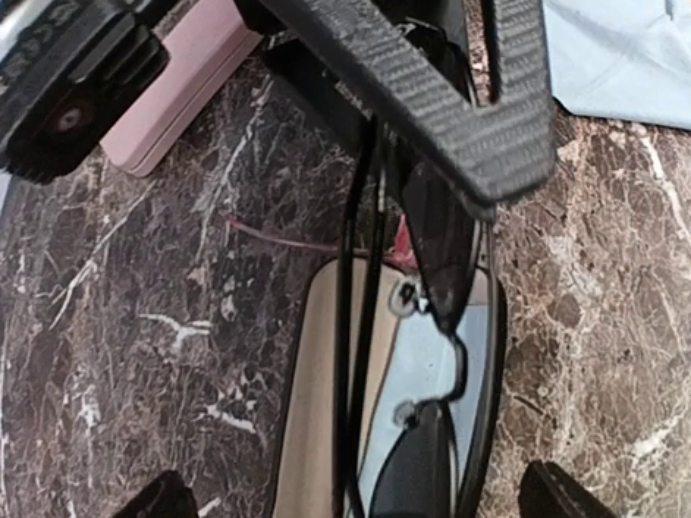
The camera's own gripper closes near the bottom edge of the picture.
<question>What's the fingertip-to-target distance if the target is the pink case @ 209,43 (millimetres)? Roughly is fine. Answer in a sentence.</question>
<answer>Measured from the fingertips, the pink case is 345 mm away.</answer>
<question>image from the wrist: is it up or down to get on the light blue cloth @ 633,52
Answer in a sentence.</question>
<answer>In image space, the end effector points at the light blue cloth @ 633,52 after moving up.</answer>
<question>Which direction and how far sideways to align the fingertips with the light blue cloth @ 633,52 (millimetres)? Roughly is fine. Answer in a sentence.</question>
<answer>Seen from the wrist camera, the light blue cloth @ 633,52 is offset from the fingertips by 153 mm to the right.</answer>
